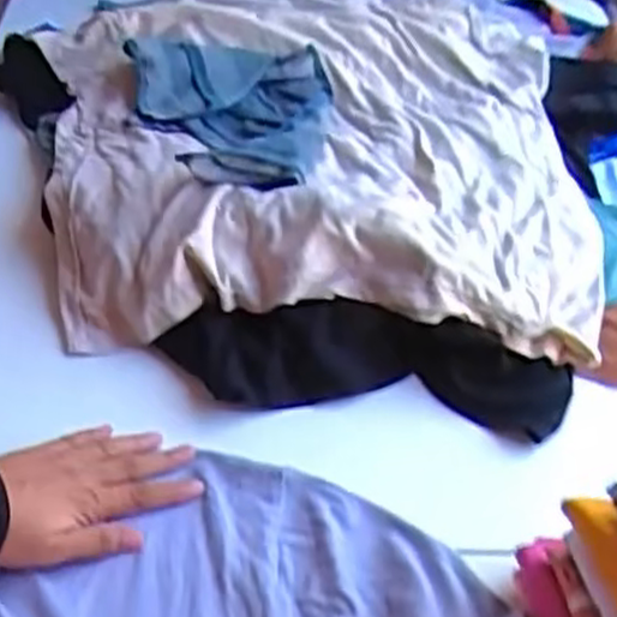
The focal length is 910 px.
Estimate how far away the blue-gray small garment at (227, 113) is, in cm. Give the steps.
Edges: (135, 111), (329, 111)
True size ≈ 17.8 cm
Apparent size = 329 − 135 = 194 px
Distance from the camera = focal length × true size / apparent size = 910 × 17.8 / 194 = 83.5 cm
